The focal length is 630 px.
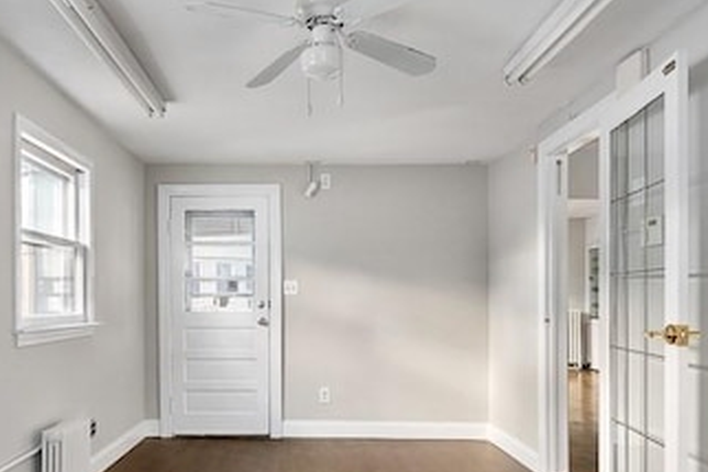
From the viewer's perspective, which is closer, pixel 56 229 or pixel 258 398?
pixel 56 229

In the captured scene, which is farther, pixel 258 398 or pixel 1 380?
pixel 258 398

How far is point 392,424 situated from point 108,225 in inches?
112

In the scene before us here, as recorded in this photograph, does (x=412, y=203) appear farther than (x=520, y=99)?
Yes

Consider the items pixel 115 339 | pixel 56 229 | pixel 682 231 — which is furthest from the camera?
pixel 115 339

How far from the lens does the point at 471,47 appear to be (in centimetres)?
316

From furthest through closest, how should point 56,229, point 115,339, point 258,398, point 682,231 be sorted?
point 258,398
point 115,339
point 56,229
point 682,231

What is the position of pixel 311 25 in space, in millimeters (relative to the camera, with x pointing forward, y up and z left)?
(2539, 807, 178)

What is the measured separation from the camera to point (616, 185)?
329cm

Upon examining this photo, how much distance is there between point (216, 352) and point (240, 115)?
7.19 ft

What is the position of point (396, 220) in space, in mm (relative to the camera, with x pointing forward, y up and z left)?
(5529, 111, -349)

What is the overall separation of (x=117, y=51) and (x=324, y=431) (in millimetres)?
3598

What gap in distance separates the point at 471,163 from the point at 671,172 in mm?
3006

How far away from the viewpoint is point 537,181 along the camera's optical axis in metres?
4.52

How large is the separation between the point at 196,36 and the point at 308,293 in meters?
2.89

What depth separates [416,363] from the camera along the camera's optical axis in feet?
17.6

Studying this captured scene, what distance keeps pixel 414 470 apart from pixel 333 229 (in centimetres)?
214

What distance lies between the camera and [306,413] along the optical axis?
5289 mm

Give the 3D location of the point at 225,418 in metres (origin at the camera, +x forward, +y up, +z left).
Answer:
(5.21, -1.59, 1.12)

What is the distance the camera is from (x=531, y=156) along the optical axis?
4736 millimetres

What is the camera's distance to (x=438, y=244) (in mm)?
5517

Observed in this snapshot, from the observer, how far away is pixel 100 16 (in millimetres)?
2540

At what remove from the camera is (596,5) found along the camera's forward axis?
257 centimetres
